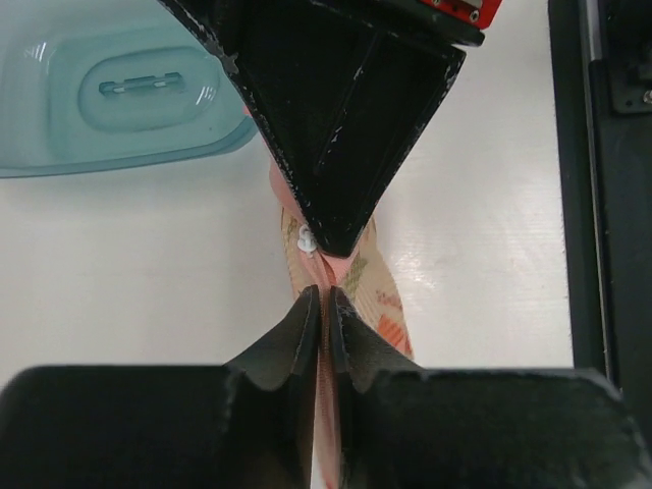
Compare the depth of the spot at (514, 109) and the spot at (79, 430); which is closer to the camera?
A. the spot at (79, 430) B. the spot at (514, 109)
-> A.
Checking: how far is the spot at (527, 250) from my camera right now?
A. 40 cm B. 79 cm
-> A.
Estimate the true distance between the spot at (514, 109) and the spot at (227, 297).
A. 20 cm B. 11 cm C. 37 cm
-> C.
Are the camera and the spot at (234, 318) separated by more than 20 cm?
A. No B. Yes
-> B.
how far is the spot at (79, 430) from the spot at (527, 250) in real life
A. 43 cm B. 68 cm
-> A.
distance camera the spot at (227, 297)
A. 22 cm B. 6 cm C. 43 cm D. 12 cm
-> C.
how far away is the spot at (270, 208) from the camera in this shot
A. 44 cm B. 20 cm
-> A.
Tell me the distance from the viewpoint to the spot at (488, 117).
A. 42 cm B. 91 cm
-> A.
